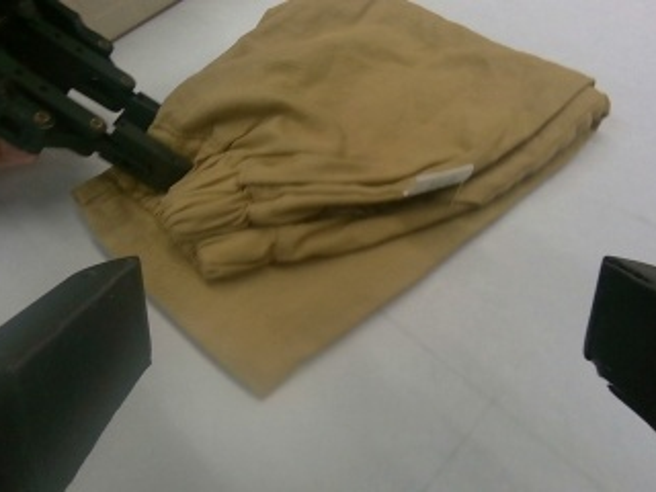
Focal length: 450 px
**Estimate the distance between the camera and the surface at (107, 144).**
20.4 cm.

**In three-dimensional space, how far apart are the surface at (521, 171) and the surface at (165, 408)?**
18.5 cm.

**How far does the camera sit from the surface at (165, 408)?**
18.0 cm.

